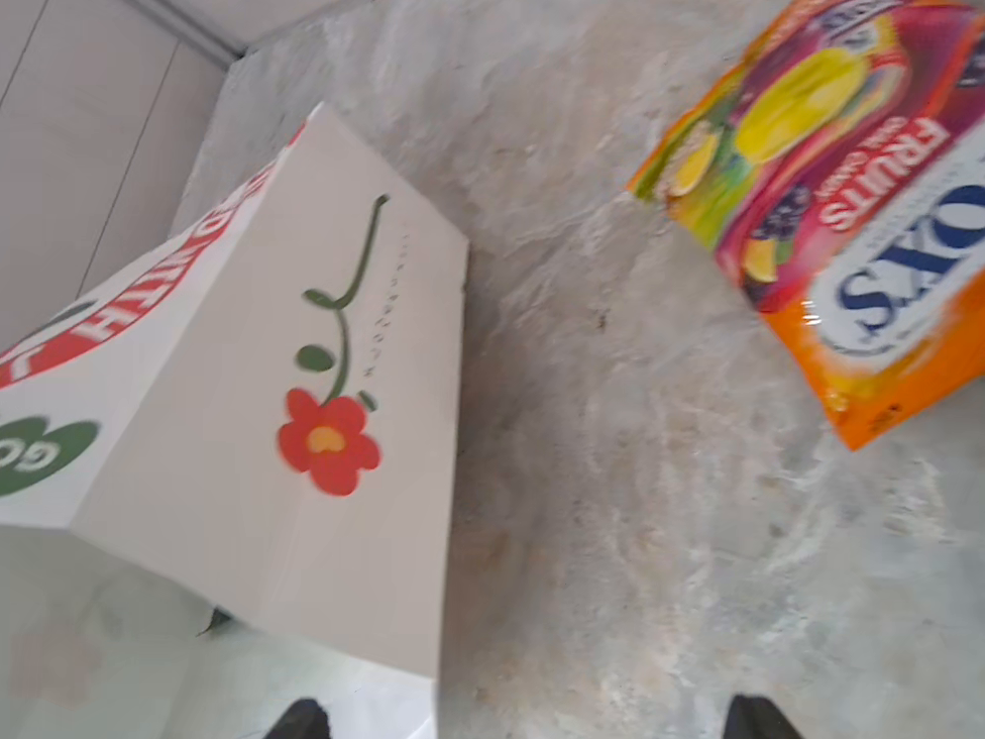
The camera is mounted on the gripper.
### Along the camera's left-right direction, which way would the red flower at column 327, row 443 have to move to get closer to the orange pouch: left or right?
right

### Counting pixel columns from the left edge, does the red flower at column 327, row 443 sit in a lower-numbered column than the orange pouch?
yes

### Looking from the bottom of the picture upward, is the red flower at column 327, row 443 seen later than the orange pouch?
no

